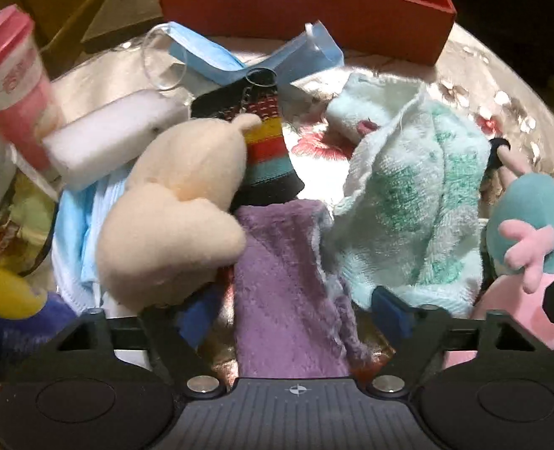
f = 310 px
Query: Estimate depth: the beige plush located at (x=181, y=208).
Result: 10.9 cm
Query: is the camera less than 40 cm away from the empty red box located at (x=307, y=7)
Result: Yes
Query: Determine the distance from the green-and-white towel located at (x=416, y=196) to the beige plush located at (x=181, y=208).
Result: 10.8 cm
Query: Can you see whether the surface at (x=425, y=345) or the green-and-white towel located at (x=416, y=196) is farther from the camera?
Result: The green-and-white towel located at (x=416, y=196)
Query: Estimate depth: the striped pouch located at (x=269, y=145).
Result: 16.7 cm
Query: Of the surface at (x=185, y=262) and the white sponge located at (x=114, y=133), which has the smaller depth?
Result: The surface at (x=185, y=262)
